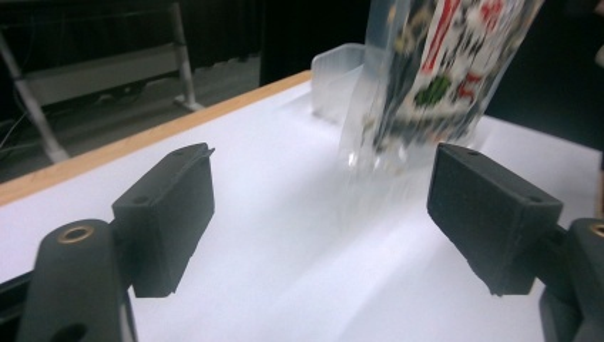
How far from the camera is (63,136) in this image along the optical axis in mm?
1582

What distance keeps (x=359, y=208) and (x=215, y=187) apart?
0.567 feet

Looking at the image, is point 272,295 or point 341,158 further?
point 341,158

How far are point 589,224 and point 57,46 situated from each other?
2146 mm

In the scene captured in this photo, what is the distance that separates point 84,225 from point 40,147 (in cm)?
190.6

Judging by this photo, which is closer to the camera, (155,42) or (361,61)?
(361,61)

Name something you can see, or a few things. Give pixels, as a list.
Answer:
- clear plastic container [341, 79]

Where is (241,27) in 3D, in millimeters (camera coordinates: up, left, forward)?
(1140, 482, 2447)

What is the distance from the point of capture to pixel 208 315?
0.246 m

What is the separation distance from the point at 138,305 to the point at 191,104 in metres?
1.763

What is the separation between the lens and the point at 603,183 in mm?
406

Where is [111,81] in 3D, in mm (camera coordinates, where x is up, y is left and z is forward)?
(445, 947, 1526)

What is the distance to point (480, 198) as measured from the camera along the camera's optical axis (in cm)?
8.4

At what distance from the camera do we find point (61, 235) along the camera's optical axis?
6.4cm

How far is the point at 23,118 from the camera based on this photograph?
4.860 ft

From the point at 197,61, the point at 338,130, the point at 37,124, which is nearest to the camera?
the point at 338,130

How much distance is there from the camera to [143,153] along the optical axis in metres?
0.416

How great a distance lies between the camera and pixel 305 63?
1459 millimetres
